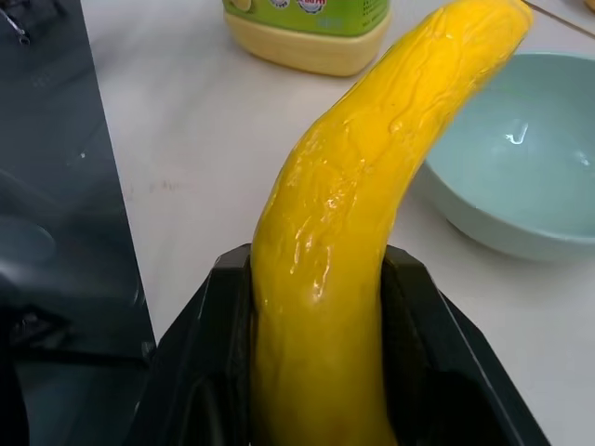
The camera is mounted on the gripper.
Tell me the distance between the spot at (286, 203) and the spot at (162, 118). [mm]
262 mm
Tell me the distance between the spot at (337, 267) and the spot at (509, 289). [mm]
159 mm
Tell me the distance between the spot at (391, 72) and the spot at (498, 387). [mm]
70 mm
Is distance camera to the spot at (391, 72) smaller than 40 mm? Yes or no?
No
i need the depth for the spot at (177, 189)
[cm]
25.3 cm
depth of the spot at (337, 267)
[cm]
6.7 cm
